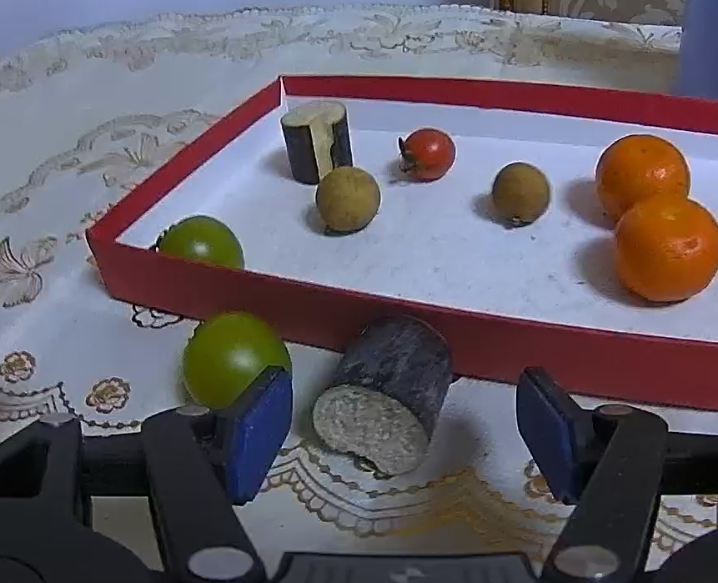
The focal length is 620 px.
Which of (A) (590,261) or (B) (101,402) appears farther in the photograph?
(A) (590,261)

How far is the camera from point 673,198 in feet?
0.723

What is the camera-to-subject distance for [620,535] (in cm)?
6.2

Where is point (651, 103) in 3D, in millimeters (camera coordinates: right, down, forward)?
(159, -100, 302)

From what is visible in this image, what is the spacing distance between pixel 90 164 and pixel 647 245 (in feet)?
1.112

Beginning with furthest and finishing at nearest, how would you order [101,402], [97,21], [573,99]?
[97,21]
[573,99]
[101,402]

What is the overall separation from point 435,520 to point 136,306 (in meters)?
0.162

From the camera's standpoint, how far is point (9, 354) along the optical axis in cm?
24.1

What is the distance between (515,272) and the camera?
0.824 feet

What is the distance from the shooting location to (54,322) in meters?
0.259

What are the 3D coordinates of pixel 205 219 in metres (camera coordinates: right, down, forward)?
(-0.063, -0.029, 0.250)

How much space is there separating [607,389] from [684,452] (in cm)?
11.0

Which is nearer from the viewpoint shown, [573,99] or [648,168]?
[648,168]

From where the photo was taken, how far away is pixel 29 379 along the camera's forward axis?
23.1 cm

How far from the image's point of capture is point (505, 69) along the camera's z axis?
44.3 cm

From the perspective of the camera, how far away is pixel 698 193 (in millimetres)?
278

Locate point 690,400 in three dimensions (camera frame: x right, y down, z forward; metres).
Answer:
(0.106, 0.038, 0.180)

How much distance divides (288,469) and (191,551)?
130 millimetres

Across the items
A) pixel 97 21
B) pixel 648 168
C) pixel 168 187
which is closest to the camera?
pixel 648 168

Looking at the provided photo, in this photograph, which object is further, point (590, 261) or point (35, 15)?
point (35, 15)

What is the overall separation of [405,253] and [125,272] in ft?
0.393

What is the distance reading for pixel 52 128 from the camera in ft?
1.499

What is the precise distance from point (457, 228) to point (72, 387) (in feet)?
0.589
